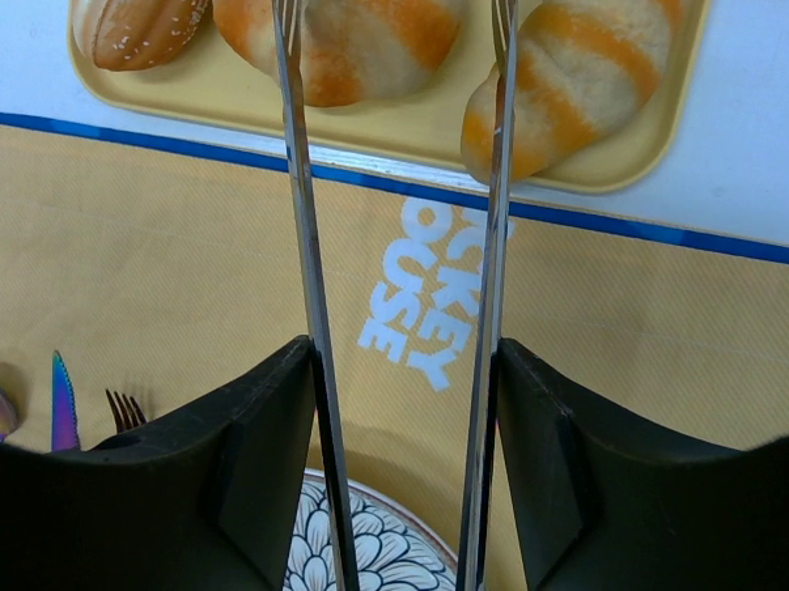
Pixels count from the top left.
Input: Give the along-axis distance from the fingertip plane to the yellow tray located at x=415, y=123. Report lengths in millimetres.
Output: It's 138 mm.
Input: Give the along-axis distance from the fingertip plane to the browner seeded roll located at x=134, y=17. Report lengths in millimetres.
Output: It's 155 mm.
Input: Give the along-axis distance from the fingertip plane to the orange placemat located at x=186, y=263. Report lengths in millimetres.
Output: It's 108 mm.
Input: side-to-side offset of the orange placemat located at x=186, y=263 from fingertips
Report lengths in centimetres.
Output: Roughly 12.1 cm left for the orange placemat located at x=186, y=263.
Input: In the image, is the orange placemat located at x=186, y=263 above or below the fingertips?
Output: The orange placemat located at x=186, y=263 appears above the fingertips in the image.
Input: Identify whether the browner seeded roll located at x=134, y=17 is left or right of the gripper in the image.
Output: Left, as far as I can tell.
